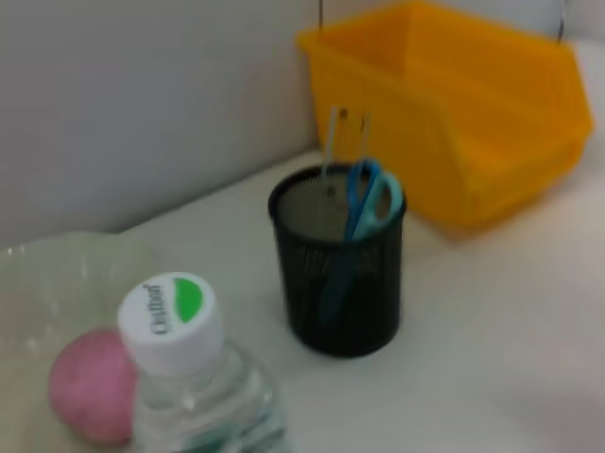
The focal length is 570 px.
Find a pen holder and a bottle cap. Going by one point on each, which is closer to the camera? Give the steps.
Pen holder: pixel (345, 274), depth ≈ 33.3 cm
Bottle cap: pixel (171, 322), depth ≈ 18.6 cm
Compare the depths: 18.6 < 33.3
Closer to the camera: bottle cap
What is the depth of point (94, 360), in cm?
32.8
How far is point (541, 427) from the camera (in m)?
0.340
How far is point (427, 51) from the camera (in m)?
0.574
